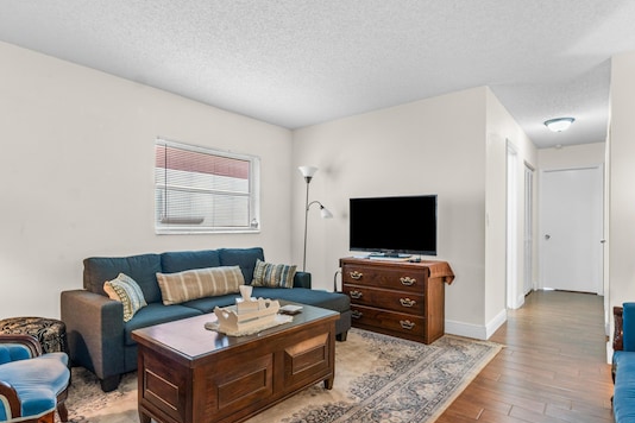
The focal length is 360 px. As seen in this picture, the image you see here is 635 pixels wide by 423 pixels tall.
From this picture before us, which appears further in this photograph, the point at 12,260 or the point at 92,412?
the point at 12,260

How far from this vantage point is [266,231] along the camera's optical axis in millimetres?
4845

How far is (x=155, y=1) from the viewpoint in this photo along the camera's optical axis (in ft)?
7.71

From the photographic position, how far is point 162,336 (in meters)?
1.99

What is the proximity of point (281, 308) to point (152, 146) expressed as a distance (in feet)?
7.44

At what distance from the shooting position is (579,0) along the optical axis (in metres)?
2.13

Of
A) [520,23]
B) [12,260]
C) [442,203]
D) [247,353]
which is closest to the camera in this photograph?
[247,353]

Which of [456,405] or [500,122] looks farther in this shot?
[500,122]

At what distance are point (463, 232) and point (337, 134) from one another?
206 cm

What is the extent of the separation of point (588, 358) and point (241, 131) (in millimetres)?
4289

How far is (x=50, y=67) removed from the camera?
3.16 metres

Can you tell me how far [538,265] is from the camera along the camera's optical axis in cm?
614

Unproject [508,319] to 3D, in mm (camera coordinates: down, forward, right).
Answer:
(1312, 4203, 2328)

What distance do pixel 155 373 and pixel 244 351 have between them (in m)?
0.49

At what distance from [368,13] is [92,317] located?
2747 mm

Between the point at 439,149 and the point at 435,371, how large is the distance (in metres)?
2.21

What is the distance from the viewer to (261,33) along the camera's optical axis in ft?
8.80

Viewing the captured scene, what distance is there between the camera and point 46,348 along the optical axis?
8.02 ft

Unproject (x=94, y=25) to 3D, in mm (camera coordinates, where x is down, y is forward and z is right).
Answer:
(-1267, 2649, -1514)

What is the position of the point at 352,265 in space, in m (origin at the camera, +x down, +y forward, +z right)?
(0.59, 3.90, 0.39)

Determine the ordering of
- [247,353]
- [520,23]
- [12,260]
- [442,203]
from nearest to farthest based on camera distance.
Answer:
[247,353], [520,23], [12,260], [442,203]

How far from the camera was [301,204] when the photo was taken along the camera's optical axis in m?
5.06

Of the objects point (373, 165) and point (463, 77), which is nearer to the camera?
point (463, 77)
